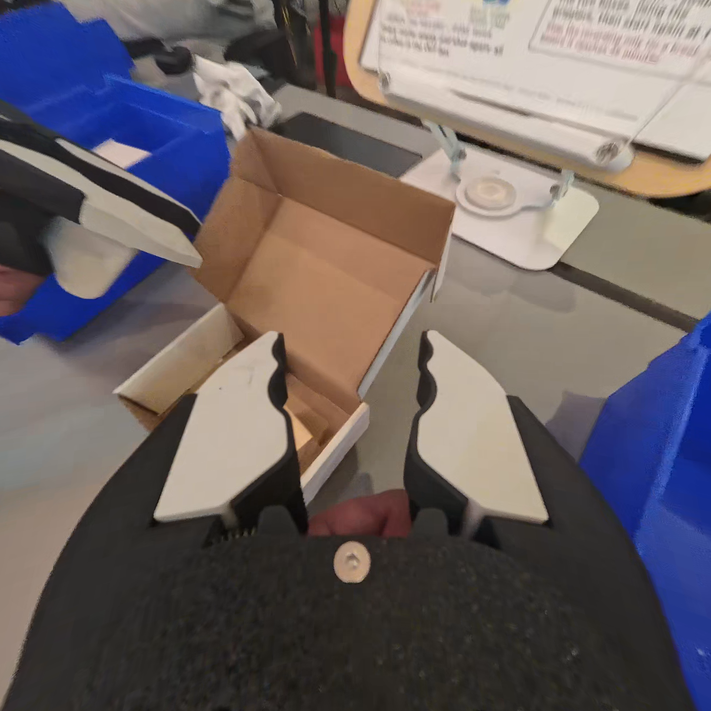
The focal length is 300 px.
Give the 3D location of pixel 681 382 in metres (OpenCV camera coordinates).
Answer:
(0.172, 0.014, 0.157)

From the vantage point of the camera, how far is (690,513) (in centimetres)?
20.6

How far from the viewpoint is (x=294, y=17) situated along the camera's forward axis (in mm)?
1076

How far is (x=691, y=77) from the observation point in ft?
0.594

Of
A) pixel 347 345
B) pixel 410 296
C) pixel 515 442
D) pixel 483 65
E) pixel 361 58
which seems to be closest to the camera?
pixel 515 442

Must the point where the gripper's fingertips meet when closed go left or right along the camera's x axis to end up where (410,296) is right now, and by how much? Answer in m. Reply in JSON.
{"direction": "right", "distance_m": 0.035}

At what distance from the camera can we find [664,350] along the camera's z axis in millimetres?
272

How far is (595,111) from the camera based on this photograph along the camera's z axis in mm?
207

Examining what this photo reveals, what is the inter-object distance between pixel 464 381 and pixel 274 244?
0.197 m

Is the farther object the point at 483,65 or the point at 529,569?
the point at 483,65

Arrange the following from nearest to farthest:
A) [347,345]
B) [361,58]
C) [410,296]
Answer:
[410,296]
[347,345]
[361,58]

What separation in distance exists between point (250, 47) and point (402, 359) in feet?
3.818

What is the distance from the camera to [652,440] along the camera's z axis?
151mm

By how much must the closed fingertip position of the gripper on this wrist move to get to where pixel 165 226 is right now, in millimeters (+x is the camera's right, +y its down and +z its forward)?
(-105, -62, 23)

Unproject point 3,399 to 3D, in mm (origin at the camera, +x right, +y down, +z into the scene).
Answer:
(-328, 41, 278)

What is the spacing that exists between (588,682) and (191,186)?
42.7cm

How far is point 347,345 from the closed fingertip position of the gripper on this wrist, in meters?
0.066

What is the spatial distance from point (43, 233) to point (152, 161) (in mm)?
187

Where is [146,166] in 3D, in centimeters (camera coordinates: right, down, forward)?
(-19.8, -17.9, 28.2)

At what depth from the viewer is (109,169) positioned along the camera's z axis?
0.191 meters

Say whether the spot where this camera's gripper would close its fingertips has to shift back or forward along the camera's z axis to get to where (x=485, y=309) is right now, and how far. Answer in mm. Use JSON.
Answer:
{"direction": "forward", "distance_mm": 160}

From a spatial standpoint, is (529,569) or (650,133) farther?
(650,133)

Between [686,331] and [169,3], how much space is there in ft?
3.923

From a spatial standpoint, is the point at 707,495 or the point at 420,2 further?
the point at 420,2

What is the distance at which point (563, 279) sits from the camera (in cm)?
31.7

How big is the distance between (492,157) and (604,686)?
0.528 metres

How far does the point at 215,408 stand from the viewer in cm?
8.4
